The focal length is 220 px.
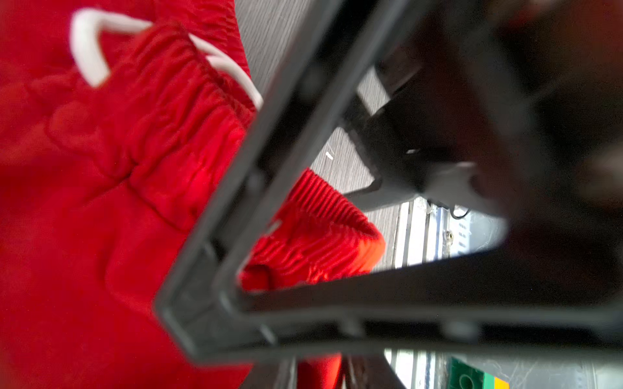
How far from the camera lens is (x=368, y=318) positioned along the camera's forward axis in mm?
45

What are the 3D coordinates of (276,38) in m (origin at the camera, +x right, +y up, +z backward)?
(-0.037, 0.126, -0.198)

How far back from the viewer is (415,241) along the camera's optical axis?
0.797 feet

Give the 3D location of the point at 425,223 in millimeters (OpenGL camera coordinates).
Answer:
(127, -39, -256)

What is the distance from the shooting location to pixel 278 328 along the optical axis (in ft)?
0.172

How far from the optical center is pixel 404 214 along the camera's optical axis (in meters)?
0.241

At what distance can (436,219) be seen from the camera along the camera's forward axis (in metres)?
0.266

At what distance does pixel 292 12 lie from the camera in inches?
8.29

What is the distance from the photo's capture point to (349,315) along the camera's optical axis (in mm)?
46

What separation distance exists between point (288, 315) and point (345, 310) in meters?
0.014

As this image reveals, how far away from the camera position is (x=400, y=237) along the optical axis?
0.764 feet

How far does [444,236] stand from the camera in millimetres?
268

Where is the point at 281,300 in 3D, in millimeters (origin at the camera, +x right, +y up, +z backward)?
(-9, -27, -55)
